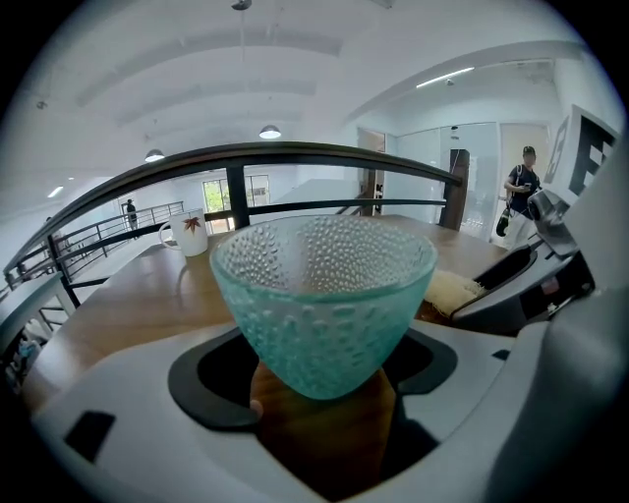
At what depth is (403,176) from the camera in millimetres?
3273

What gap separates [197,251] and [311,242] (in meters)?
0.28

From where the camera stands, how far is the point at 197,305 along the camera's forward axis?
0.14 metres

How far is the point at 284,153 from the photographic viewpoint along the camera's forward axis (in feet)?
1.49

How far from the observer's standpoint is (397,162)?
24.32 inches

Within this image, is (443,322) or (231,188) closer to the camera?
(443,322)

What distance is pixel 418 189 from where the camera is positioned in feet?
9.97

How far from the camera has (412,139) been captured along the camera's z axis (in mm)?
2738

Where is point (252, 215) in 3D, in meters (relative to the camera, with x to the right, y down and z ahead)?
(-0.236, -0.121, 0.512)

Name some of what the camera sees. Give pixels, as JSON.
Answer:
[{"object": "teal dimpled glass cup", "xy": [324, 295]}]

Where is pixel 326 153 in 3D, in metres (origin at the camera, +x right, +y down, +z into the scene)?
(0.039, -0.358, 0.501)

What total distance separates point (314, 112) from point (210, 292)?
4333 millimetres

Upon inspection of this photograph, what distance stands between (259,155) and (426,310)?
0.57m

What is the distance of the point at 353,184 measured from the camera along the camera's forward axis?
2.35m

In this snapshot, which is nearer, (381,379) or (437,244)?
(381,379)

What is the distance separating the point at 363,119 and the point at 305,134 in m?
1.71

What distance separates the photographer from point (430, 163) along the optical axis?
2.57 m

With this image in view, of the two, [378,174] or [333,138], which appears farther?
[378,174]
